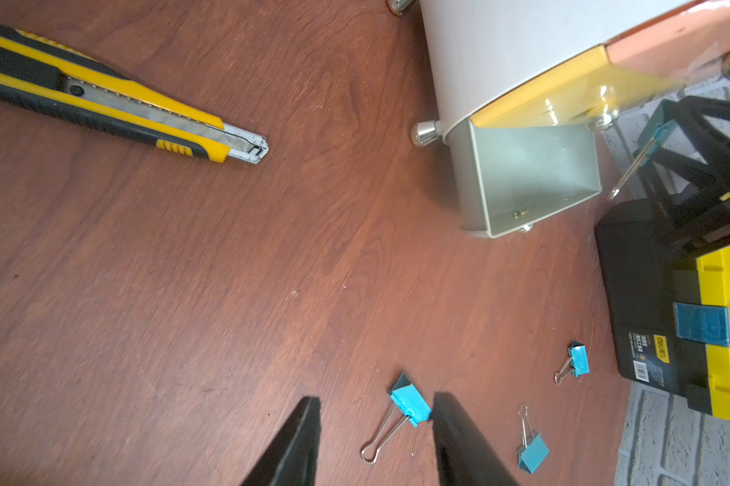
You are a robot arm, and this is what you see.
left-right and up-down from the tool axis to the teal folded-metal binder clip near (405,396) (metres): 0.025 right, 0.161 down
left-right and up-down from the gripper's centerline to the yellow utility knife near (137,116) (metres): 0.143 left, 0.079 up
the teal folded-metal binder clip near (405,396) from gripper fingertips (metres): 0.202
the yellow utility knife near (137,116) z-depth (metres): 0.162
